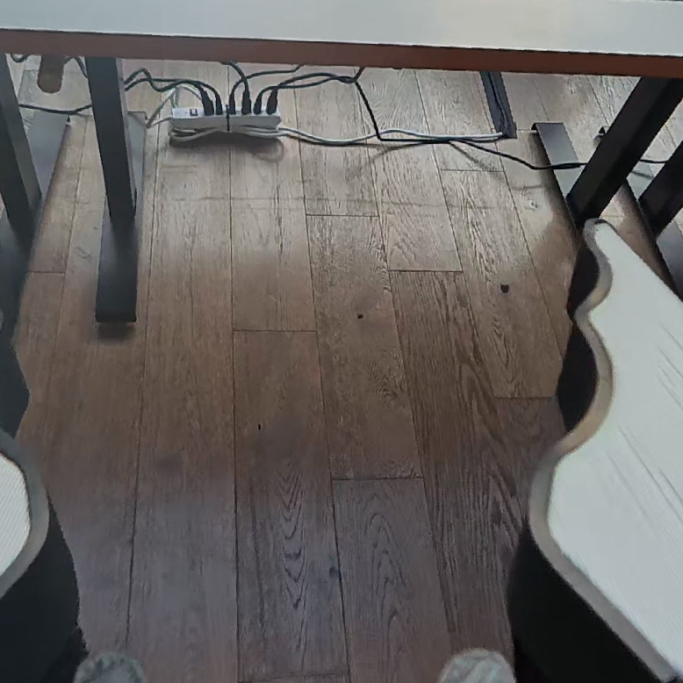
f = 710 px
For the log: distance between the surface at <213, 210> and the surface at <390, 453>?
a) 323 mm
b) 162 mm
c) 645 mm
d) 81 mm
c) 645 mm

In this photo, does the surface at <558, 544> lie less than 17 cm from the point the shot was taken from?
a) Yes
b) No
a) Yes

